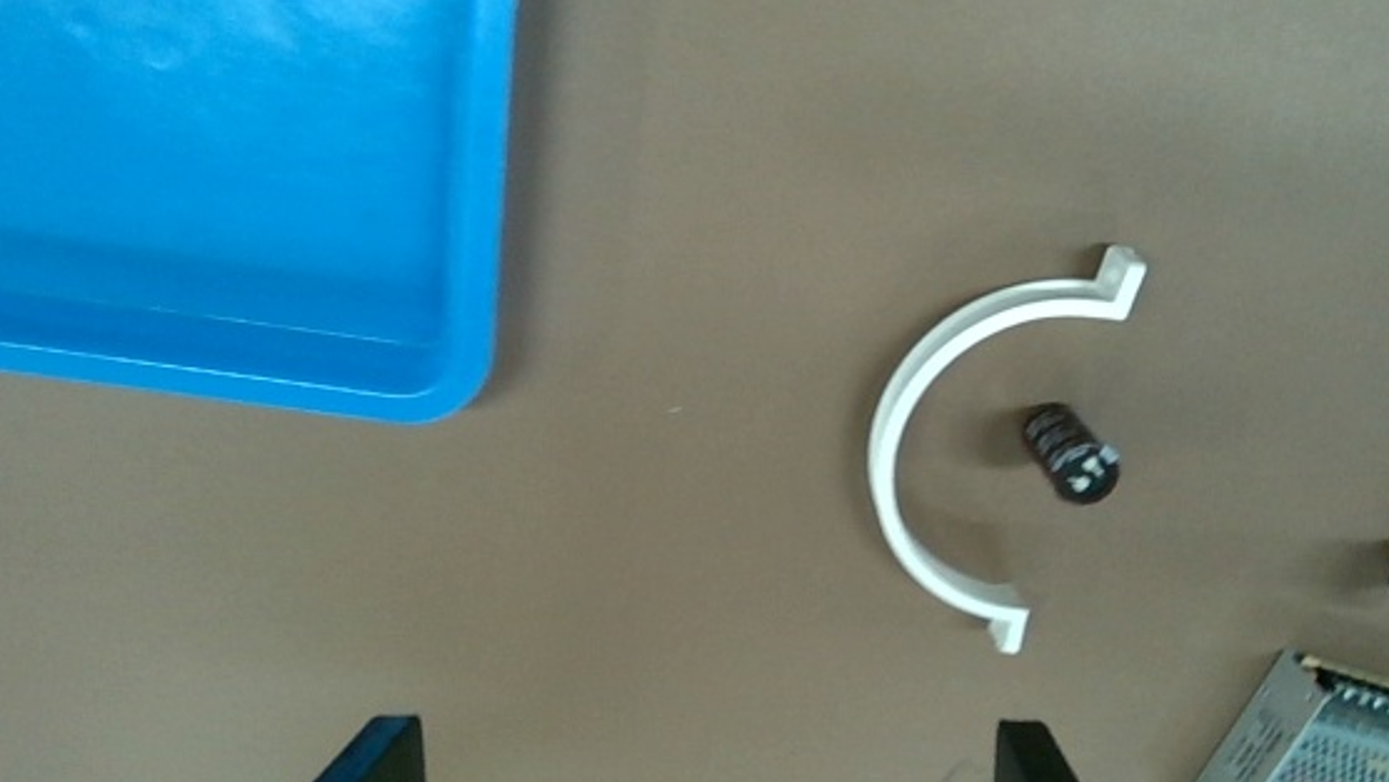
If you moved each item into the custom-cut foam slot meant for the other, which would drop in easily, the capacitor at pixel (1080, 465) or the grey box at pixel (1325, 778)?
The capacitor.
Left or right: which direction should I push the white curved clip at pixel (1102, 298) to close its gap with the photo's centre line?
Left.
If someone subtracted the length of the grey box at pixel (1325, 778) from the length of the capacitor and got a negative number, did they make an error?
No.
